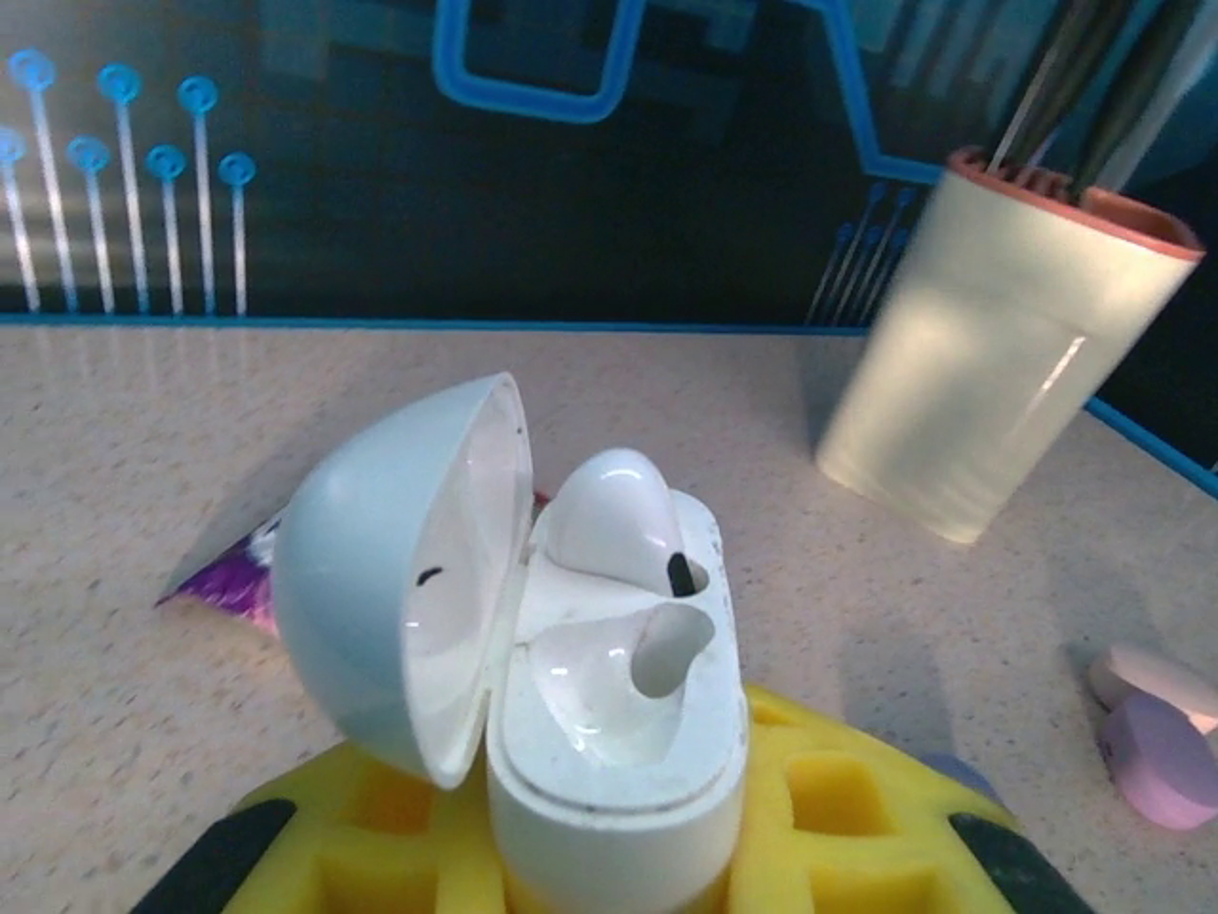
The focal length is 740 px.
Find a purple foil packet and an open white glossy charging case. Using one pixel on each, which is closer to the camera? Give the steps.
Purple foil packet: pixel (219, 572), depth ≈ 27.9 cm
Open white glossy charging case: pixel (609, 762), depth ≈ 5.3 cm
Compare the depths: 5.3 < 27.9
Closer to the camera: open white glossy charging case
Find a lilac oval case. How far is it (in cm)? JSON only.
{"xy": [1161, 762], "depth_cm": 32.4}
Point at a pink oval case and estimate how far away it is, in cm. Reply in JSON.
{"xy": [1152, 676], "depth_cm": 37.2}
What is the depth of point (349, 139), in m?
0.456
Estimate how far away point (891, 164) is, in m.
0.654
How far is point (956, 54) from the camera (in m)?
0.610
